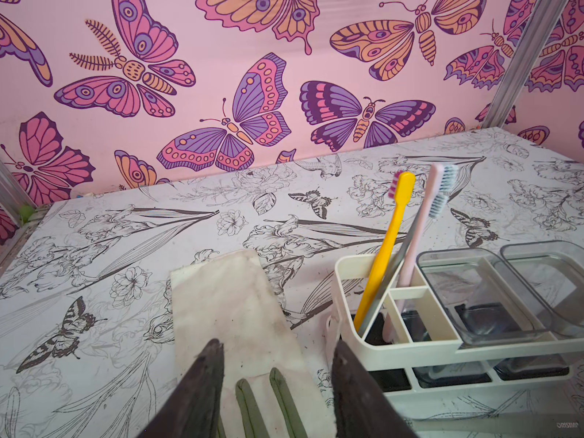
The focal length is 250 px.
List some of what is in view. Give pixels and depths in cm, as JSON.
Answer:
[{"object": "cloth", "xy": [227, 303], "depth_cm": 31.1}]

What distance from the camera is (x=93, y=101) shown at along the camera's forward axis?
43.3cm

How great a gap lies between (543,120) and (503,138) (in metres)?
0.087

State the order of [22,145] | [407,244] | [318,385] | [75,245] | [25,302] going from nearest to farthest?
[407,244]
[318,385]
[25,302]
[75,245]
[22,145]

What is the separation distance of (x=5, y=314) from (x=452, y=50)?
94.3 centimetres

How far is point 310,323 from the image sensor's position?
0.992 feet

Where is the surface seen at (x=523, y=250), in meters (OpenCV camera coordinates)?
(0.214, 0.027, 0.242)

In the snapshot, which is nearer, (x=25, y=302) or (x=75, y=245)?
(x=25, y=302)

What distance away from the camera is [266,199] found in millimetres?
483

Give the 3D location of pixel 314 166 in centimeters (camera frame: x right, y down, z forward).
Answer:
(4.9, -11.6, 57.4)

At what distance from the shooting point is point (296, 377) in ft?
0.822

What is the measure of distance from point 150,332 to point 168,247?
5.40 inches

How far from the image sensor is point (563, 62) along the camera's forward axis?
0.583 meters

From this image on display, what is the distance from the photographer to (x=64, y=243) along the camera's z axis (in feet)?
1.304

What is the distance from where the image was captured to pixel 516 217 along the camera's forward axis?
0.442m

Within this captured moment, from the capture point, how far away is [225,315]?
0.299 m

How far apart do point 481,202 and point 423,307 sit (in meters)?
0.372

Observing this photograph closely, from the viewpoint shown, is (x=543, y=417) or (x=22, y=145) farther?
(x=22, y=145)
